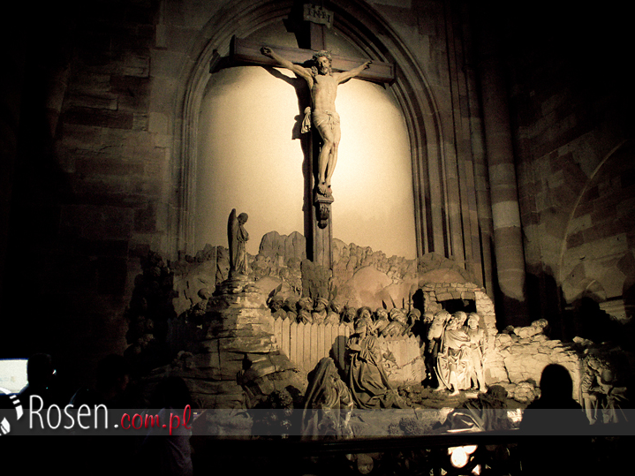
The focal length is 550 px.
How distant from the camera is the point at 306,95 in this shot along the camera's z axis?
9478 millimetres

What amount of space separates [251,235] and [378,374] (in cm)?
321

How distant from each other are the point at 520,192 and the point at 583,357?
3817mm

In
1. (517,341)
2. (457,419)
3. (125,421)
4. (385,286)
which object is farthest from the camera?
(385,286)

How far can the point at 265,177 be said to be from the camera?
9009 mm

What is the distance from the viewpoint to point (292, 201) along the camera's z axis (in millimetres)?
9048

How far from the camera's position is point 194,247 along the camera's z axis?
8160 mm

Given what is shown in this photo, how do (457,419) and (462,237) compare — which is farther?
(462,237)

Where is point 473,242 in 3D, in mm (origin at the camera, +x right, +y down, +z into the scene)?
(2677, 75, 9410)

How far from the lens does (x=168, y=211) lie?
7939 millimetres

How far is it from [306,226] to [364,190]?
1337 millimetres

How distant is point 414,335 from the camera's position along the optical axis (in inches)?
293

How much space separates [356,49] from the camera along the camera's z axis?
10257mm

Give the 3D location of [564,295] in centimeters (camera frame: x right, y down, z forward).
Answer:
(391, 91, 871)

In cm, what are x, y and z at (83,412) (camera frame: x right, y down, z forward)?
(-144, 108, 334)

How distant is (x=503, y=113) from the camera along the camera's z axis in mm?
9957

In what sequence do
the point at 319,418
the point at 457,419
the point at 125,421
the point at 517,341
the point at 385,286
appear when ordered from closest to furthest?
the point at 125,421, the point at 319,418, the point at 457,419, the point at 517,341, the point at 385,286

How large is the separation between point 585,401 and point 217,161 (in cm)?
616

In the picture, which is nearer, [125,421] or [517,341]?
[125,421]

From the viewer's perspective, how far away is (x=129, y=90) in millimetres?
8195

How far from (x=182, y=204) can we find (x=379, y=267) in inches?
128

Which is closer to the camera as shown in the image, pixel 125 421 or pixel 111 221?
pixel 125 421

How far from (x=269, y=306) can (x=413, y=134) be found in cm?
456
